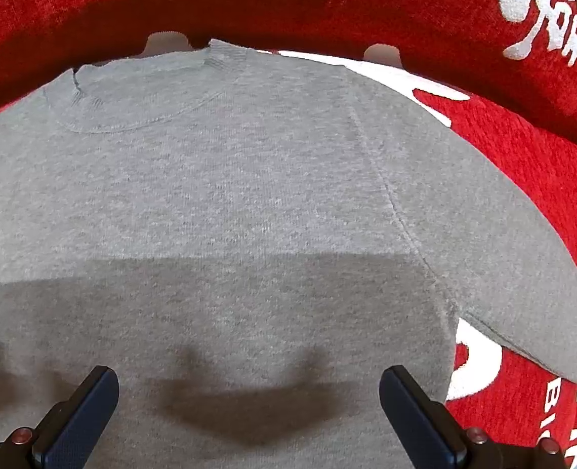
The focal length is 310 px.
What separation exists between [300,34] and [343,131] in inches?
4.02

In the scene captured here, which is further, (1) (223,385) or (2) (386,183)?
(2) (386,183)

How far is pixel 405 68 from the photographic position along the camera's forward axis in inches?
10.37

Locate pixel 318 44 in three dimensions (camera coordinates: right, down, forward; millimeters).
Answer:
(32, -170, 241)

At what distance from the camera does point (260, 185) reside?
7.56 inches

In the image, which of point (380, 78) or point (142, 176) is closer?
point (142, 176)

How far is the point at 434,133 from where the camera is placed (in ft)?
0.756

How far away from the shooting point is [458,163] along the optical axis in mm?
226

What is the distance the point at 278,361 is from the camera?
6.44 inches

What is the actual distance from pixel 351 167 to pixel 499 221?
0.140 metres

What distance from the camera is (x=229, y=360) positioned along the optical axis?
0.160 meters

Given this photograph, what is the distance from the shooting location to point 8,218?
6.43 inches

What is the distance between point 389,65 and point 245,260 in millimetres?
238

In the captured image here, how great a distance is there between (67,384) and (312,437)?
0.514ft

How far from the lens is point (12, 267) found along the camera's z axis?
154mm

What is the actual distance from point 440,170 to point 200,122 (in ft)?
0.590

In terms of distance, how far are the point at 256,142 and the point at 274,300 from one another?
0.103m

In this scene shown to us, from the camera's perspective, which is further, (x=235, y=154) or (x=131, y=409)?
(x=235, y=154)

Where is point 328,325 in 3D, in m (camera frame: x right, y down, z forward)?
(0.023, 0.051, 0.172)

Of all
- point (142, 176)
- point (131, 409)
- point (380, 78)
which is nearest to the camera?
point (131, 409)

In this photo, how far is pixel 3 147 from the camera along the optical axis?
0.585 feet

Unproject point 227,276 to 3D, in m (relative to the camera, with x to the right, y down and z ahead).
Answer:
(-0.035, 0.024, 0.173)

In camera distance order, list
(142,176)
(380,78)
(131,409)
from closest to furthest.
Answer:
(131,409)
(142,176)
(380,78)
